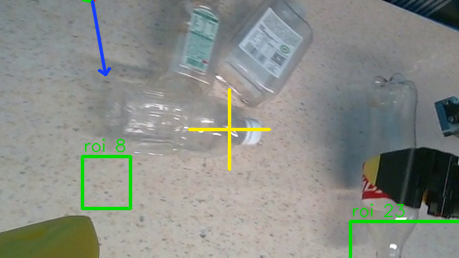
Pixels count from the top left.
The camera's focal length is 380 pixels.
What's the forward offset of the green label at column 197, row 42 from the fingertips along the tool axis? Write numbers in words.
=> Twelve inches.
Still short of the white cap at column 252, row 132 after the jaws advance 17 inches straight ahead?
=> Nope.
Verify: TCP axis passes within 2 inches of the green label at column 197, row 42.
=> Nope.
